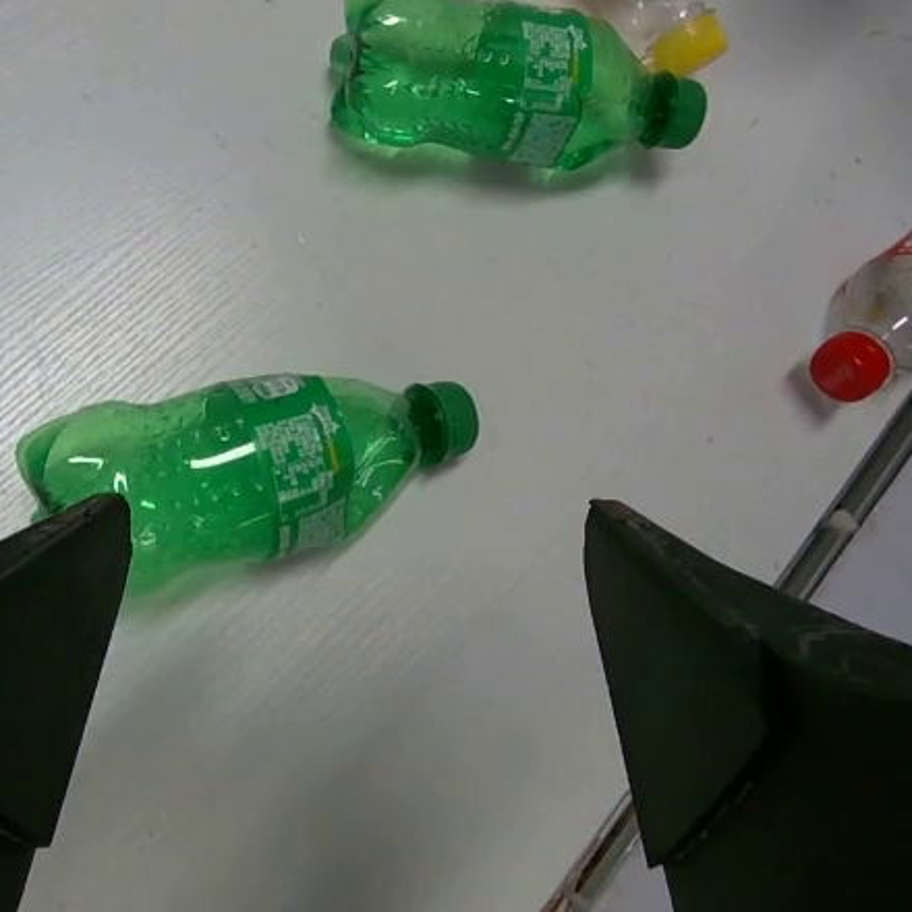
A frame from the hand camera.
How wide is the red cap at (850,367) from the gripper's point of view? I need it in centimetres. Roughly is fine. 3 centimetres
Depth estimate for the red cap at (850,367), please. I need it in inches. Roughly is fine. 14 inches
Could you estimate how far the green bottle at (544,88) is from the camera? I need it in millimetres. 312 millimetres
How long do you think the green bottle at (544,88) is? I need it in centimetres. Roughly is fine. 16 centimetres
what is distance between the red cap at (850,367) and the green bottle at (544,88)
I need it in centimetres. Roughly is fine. 18 centimetres
